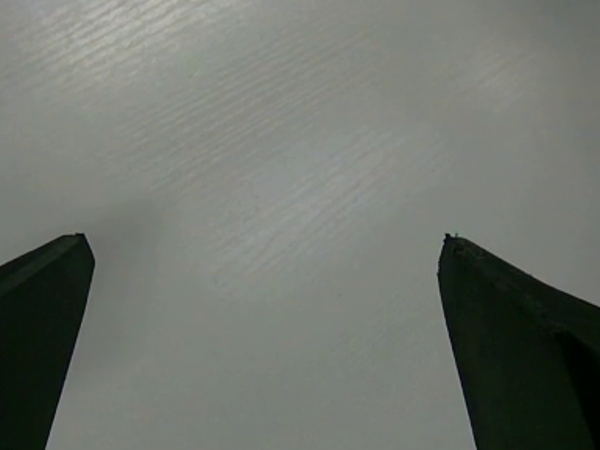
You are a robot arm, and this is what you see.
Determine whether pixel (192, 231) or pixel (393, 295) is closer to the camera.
pixel (192, 231)
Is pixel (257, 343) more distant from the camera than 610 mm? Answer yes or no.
no
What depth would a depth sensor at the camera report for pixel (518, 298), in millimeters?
102 mm
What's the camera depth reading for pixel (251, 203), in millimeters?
285 mm
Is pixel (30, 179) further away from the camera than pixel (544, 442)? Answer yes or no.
yes
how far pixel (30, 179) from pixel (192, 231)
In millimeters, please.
72 mm
